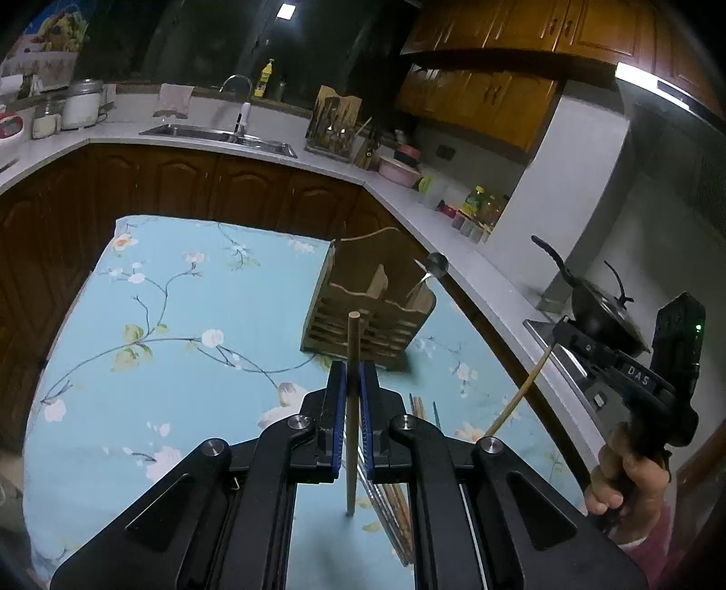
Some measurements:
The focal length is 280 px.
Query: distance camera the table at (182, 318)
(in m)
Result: 0.335 m
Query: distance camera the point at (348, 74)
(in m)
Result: 1.441 m
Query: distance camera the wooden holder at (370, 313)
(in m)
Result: 0.349 m
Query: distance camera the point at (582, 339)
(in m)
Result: 0.175 m
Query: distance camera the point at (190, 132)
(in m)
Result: 1.151 m
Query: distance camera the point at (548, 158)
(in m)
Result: 0.735 m
